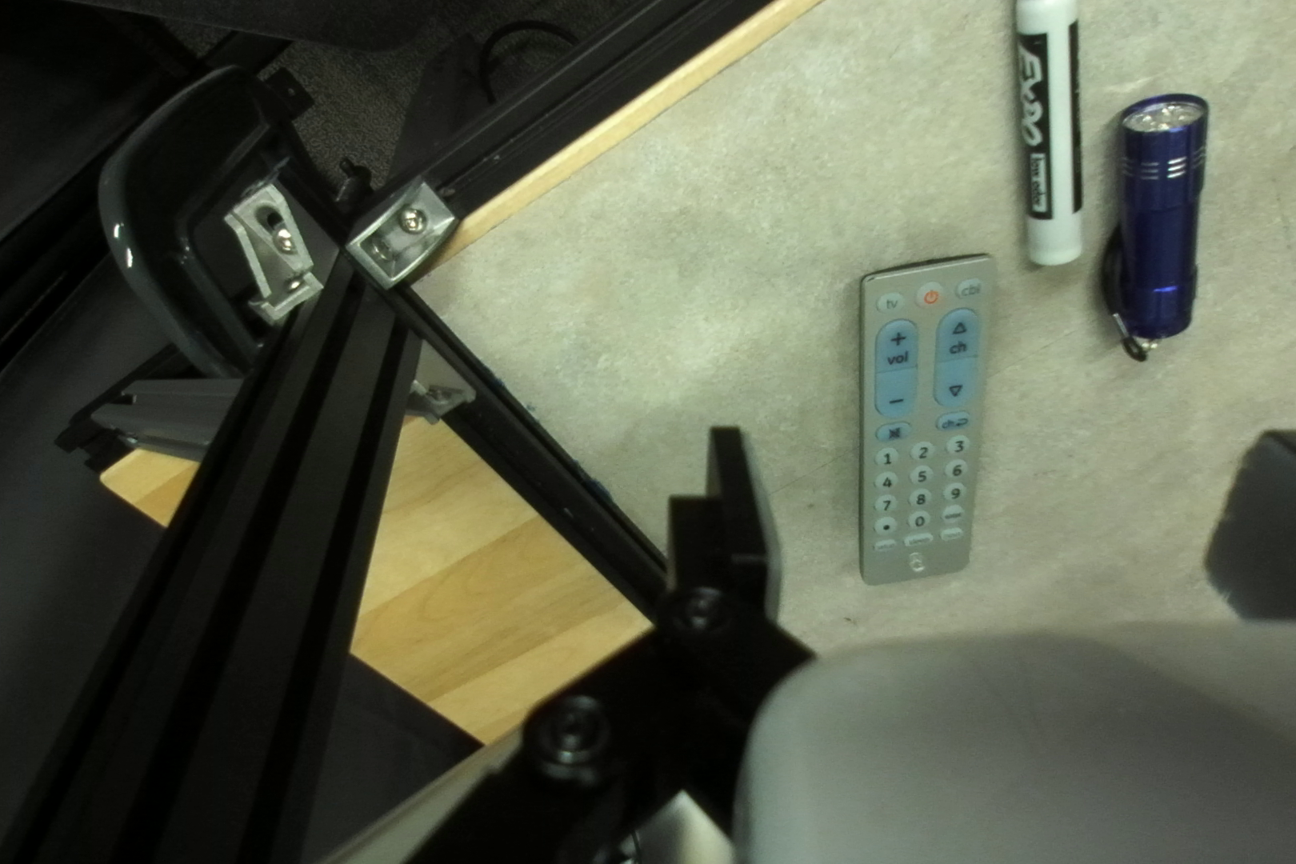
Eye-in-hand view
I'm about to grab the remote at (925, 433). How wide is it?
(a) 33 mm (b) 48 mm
b
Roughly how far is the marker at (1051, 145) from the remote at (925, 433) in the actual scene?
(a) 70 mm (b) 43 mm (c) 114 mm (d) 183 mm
c
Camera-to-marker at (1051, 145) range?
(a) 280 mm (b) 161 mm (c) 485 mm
a
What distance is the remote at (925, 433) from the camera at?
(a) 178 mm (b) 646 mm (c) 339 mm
c
